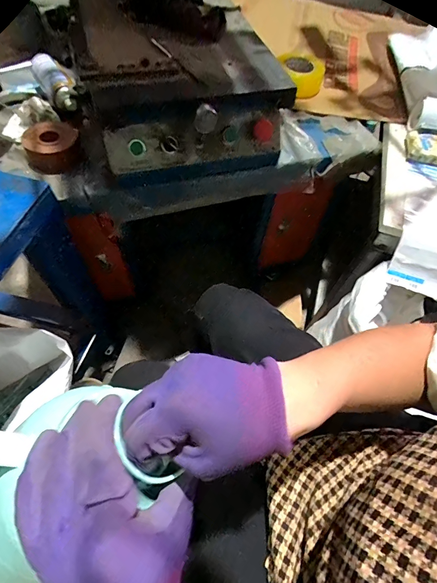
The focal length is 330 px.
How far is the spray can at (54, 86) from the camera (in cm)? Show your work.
Edge pixels: (38, 53), (74, 111)
Real span ≈ 14.9 cm
Apparent span = √((74 - 38)² + (111 - 53)²) = 68 px
Distance from the camera = focal length × real span / apparent span = 330 × 14.9 / 68 = 72.3 cm
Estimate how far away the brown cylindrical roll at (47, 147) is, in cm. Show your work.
Edge pixels: (21, 144), (80, 144)
Real span ≈ 11.4 cm
Apparent span = 80 - 21 = 59 px
Distance from the camera = focal length × real span / apparent span = 330 × 11.4 / 59 = 63.8 cm
